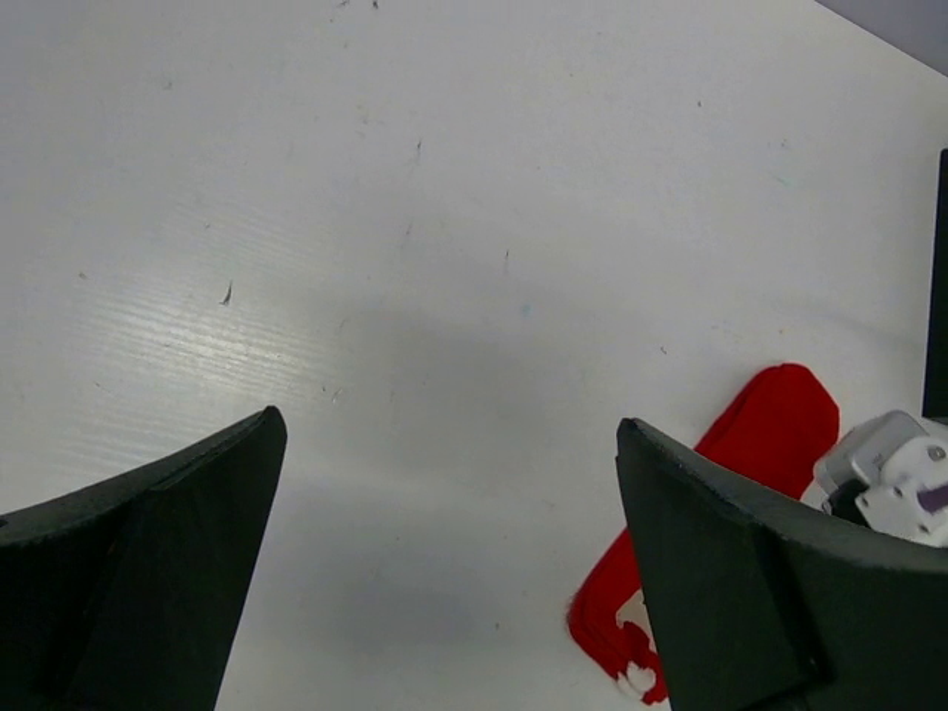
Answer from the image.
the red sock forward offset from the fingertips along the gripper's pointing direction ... 143 mm
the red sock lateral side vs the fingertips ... Right
